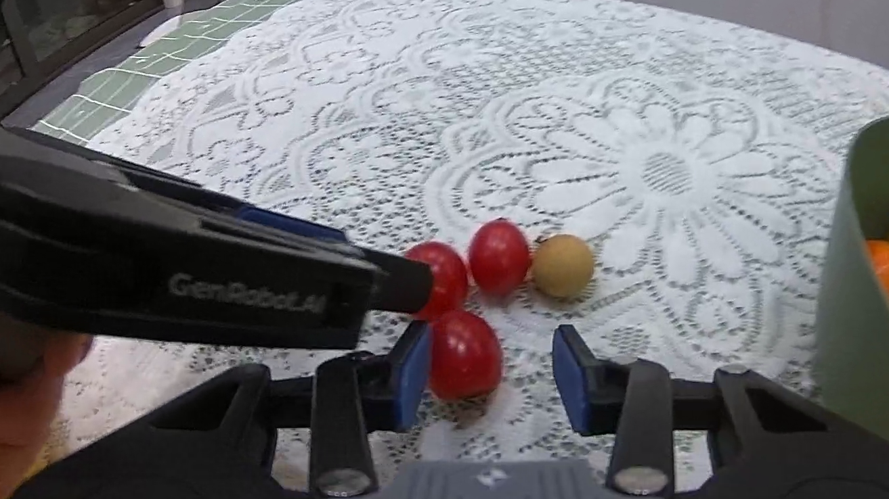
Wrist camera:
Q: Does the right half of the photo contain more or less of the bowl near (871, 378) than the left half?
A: More.
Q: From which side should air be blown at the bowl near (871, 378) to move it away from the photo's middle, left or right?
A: Left.
